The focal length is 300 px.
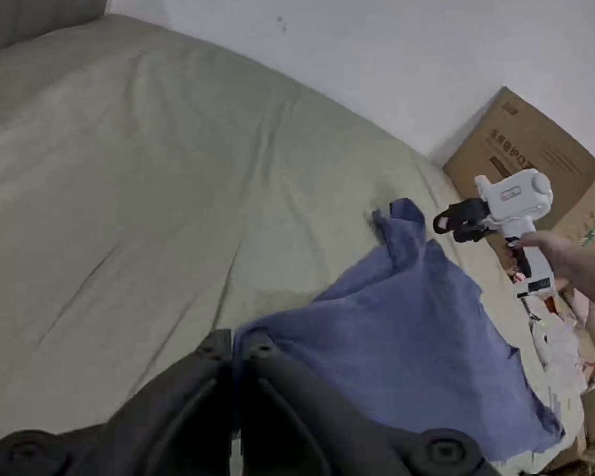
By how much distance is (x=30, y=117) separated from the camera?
0.252 m

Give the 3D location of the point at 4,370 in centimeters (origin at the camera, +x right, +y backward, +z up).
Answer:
(-18.8, -12.2, -9.9)

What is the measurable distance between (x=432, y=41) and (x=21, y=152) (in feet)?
4.047

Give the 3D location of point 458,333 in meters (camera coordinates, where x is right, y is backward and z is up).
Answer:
(0.261, -0.430, -0.152)

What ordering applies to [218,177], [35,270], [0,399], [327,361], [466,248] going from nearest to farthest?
1. [0,399]
2. [35,270]
3. [327,361]
4. [218,177]
5. [466,248]

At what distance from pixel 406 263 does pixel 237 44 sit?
2.872ft

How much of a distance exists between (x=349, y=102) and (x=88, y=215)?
1043mm

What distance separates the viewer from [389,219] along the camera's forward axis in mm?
516

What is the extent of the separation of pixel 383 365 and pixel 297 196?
0.863 feet

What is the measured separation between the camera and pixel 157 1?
70.3cm

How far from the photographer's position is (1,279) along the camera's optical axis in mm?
151

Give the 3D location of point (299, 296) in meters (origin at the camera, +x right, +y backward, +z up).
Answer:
(0.003, -0.321, -0.063)

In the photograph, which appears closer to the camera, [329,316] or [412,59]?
[329,316]

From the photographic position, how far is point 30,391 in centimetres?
12.8

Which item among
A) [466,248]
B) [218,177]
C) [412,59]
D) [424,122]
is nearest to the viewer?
[218,177]

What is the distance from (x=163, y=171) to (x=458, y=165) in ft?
4.213

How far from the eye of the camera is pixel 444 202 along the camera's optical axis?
910mm

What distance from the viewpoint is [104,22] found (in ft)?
1.908

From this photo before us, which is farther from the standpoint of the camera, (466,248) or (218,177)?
(466,248)

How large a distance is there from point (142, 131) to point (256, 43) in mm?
732

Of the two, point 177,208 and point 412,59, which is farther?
point 412,59

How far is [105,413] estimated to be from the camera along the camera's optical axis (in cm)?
15.3

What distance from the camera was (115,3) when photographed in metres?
0.666
